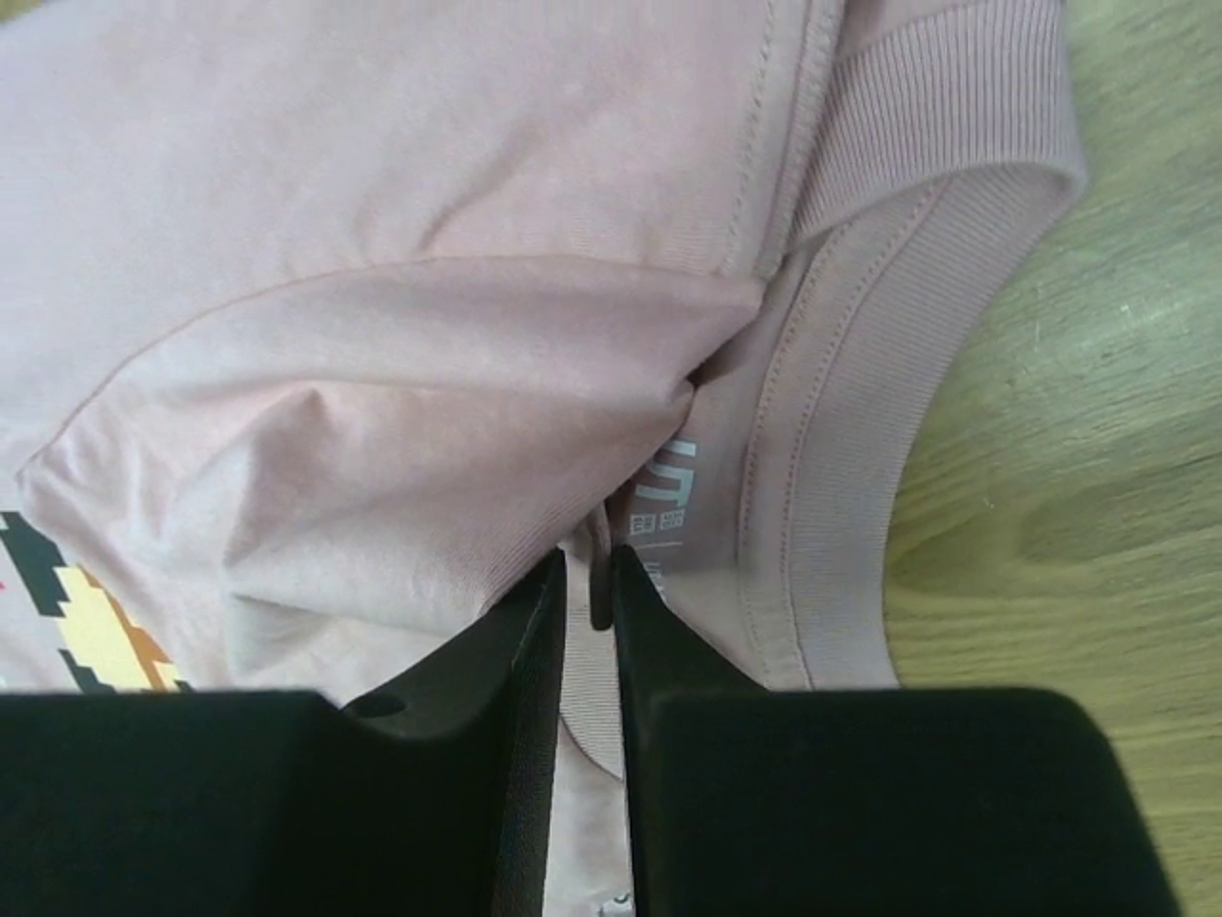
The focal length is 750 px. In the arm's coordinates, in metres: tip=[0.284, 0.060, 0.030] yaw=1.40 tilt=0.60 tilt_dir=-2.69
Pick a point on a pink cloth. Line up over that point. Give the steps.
Pink cloth: at (379, 277)
Where the gripper would land: (594, 550)
Gap right in the picture ≈ -0.046 m
Gap up in the picture ≈ 0.053 m
Picture right, in the arm's axes = (cos(yaw), sin(yaw)) = (cos(1.40), sin(1.40)) = (0.170, 0.985)
Picture up, in the arm's axes = (-sin(yaw), cos(yaw)) = (-0.985, 0.170)
Move = gap right × picture right + gap up × picture up = -0.046 × (0.170, 0.985) + 0.053 × (-0.985, 0.170) = (-0.060, -0.036) m
Target = tip + move = (0.284, 0.060) + (-0.060, -0.036) = (0.224, 0.024) m
Distance to move = √((-0.060)² + (-0.036)²) = 0.070 m
Lined up before the move (within 0.02 m)? 0.070 ≥ 0.02, so no
